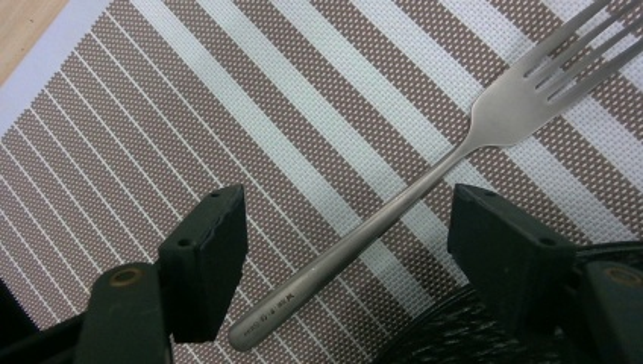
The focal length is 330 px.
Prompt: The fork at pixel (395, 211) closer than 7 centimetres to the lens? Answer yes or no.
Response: no

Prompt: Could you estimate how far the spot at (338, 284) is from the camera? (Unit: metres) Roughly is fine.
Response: Roughly 0.14 metres from the viewpoint.

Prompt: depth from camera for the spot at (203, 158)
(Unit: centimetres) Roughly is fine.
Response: That's 15 centimetres.

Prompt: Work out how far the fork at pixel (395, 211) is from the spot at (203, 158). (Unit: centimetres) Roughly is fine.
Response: Around 9 centimetres.

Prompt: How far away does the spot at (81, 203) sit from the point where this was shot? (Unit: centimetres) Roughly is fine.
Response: Depth: 16 centimetres.

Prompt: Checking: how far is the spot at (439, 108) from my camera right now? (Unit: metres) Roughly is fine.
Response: Depth: 0.13 metres.

